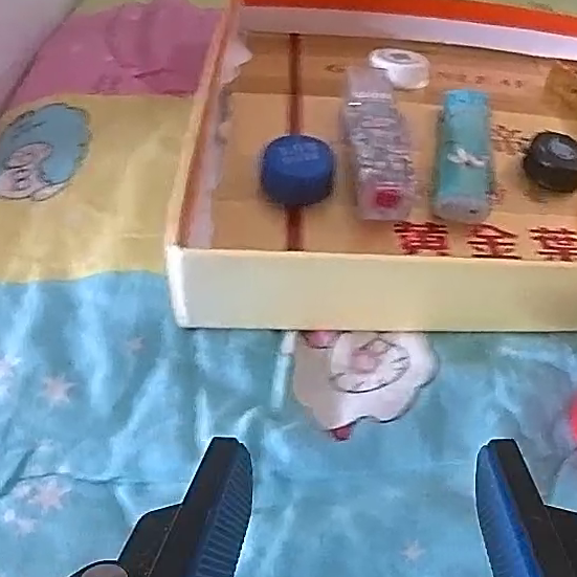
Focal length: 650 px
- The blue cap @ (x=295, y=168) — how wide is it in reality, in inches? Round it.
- That'd be about 1 in.
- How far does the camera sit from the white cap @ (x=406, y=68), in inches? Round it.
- Approximately 12 in.
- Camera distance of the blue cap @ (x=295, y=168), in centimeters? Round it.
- Depth: 24 cm.
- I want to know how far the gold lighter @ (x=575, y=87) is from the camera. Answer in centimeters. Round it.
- It's roughly 32 cm from the lens.
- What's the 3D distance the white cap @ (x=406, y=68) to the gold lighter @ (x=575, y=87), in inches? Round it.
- Somewhere around 4 in.
